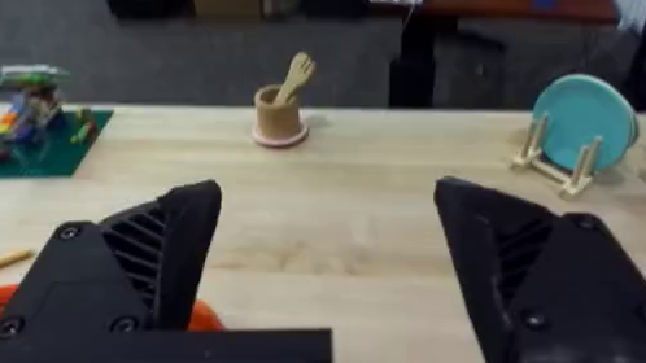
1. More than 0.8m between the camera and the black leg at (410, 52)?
yes
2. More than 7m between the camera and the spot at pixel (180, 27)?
no
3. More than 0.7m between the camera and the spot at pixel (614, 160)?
no
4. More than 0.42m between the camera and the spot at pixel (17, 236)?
yes
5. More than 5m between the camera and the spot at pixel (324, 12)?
no
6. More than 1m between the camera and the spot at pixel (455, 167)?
no
